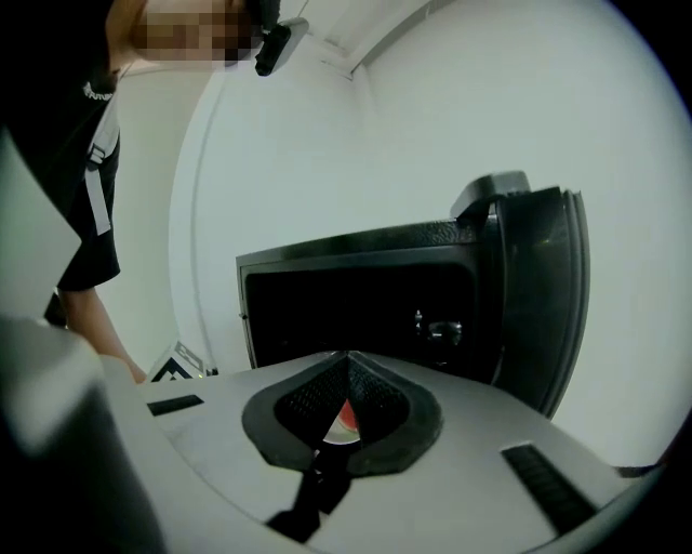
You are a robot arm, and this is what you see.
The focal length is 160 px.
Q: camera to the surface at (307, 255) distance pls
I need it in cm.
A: Around 18.5 cm.
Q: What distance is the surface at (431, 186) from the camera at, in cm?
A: Close to 70.2 cm.
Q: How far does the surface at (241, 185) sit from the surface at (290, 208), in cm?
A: The distance is about 24.0 cm.
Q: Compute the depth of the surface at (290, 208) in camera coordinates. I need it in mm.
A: Estimated at 706 mm.
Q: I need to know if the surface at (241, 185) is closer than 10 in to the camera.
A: no
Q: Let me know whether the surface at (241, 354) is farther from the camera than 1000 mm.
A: no
